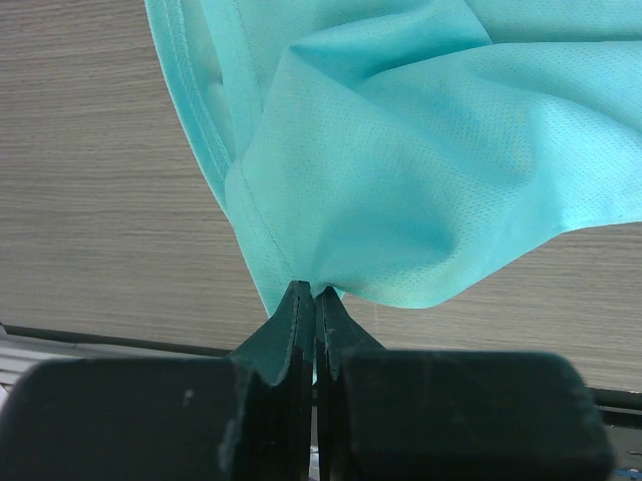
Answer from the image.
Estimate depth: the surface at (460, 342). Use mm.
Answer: 267 mm
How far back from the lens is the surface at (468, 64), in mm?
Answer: 158 mm
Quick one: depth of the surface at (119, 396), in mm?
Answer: 32 mm
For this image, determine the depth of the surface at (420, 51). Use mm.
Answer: 167 mm
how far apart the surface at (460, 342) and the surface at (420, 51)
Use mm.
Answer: 187 mm
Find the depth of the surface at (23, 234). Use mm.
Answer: 292 mm
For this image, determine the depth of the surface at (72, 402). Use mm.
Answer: 31 mm
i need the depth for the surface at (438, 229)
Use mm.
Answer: 143 mm
